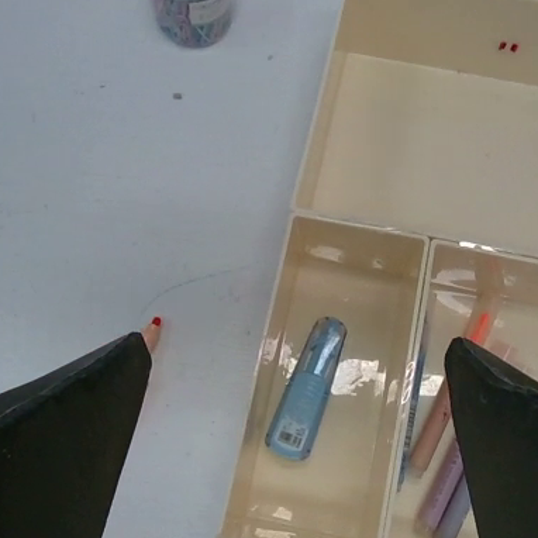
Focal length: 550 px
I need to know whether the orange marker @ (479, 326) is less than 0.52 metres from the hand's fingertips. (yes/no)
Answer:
Yes.
